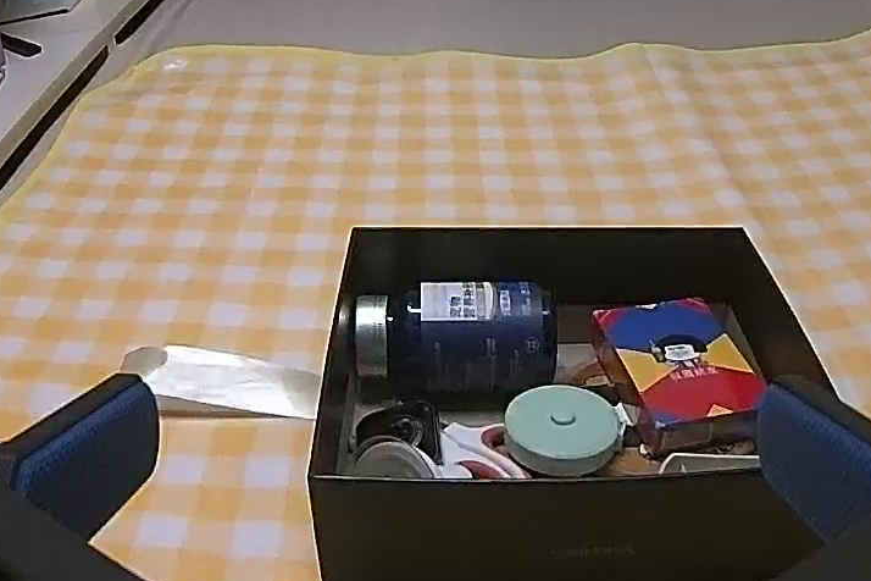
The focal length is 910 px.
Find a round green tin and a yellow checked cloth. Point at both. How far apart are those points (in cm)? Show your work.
Round green tin: pixel (559, 429), depth ≈ 38.2 cm
Yellow checked cloth: pixel (705, 136), depth ≈ 69.0 cm
Gap in the image plane ≈ 20.3 cm
Depth gap = 69.0 − 38.2 = 30.8 cm
Straight-line distance = √(gap in the image plane² + depth gap²) = √(20.3² + 30.8²) = 36.9 cm
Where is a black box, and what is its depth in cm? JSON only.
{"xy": [559, 551], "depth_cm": 30.6}
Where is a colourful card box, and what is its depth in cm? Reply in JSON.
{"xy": [681, 374], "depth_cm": 40.6}
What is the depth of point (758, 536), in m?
0.307
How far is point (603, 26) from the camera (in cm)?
91.9
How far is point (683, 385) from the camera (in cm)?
39.9
